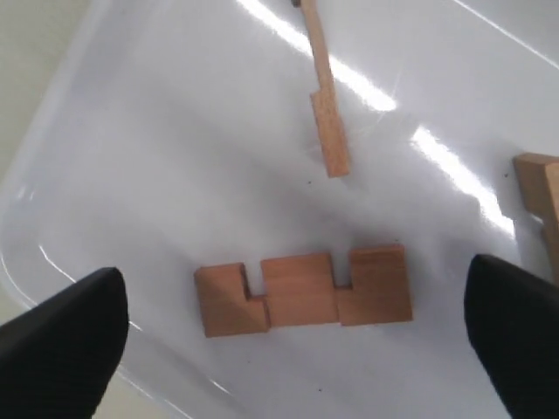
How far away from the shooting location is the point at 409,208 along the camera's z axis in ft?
0.49

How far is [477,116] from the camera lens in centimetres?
14.1

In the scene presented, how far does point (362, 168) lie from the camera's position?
0.15 m

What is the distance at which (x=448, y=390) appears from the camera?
0.16 meters

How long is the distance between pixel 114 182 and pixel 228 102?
2.09 inches

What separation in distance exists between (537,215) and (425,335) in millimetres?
56

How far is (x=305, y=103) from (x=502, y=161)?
6.8 centimetres

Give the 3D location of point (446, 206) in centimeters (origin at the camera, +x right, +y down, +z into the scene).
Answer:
(5.7, 0.5, 14.7)

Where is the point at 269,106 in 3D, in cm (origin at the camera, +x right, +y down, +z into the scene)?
(-0.3, -3.0, 15.0)

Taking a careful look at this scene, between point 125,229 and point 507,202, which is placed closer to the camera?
point 507,202

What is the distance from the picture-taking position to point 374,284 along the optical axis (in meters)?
0.15

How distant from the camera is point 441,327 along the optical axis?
15.4 centimetres

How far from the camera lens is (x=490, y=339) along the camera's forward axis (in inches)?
4.26

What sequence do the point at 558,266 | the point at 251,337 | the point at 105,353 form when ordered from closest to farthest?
the point at 105,353, the point at 558,266, the point at 251,337

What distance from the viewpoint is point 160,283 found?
166 mm

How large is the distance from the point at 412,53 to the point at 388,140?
2.9cm

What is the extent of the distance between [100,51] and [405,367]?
0.16m

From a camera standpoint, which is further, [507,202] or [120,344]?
[507,202]

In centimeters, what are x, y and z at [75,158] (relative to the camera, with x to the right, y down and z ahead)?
(-7.7, -1.3, 16.3)

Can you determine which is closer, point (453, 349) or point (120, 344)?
point (120, 344)

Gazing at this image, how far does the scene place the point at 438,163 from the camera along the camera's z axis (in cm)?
14.5

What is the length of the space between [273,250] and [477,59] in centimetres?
9.3

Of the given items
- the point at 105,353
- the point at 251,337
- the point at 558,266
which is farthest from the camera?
the point at 251,337
